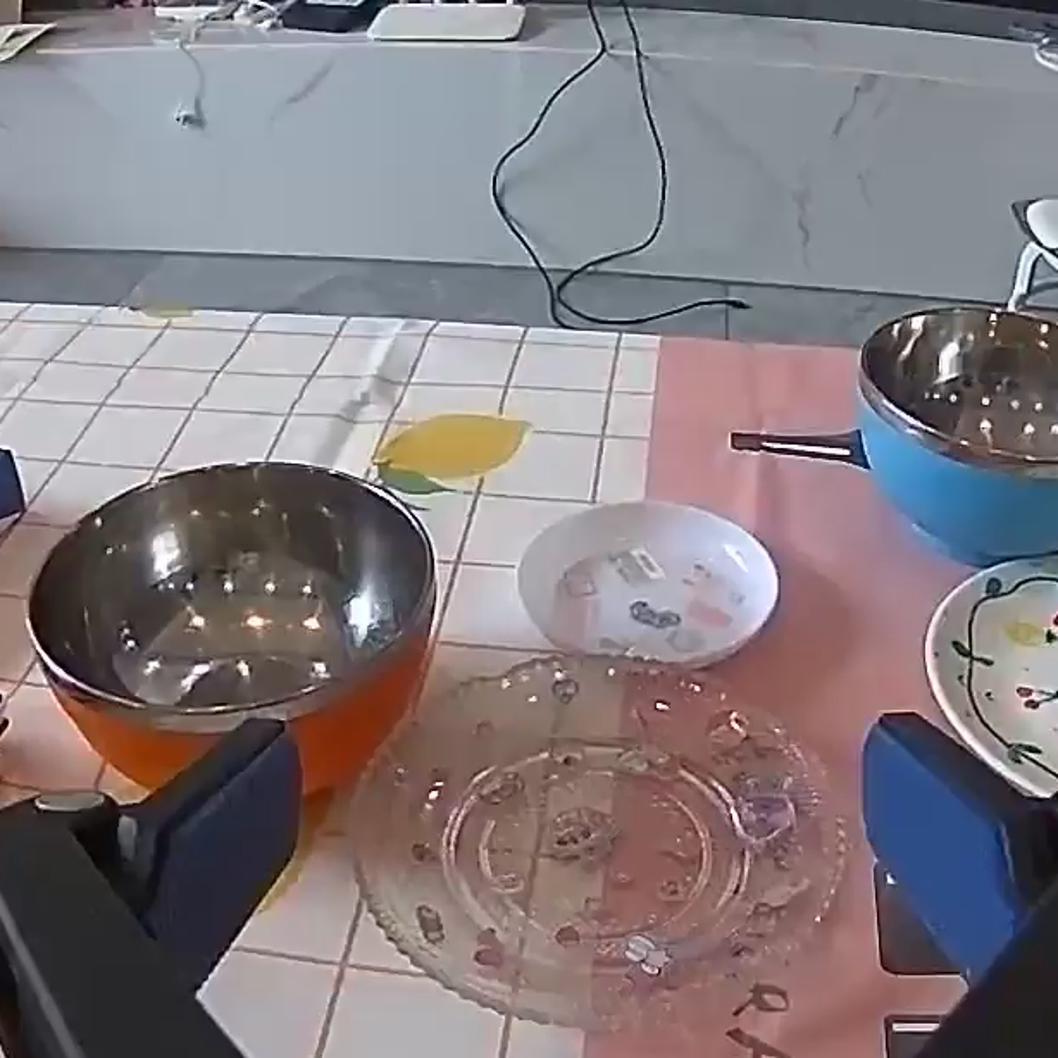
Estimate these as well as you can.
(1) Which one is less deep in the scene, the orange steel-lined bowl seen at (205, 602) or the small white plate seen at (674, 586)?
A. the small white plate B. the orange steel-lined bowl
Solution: B
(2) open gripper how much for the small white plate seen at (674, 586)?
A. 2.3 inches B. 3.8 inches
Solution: B
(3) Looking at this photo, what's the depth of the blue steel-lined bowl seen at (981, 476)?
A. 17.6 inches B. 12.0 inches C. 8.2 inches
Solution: A
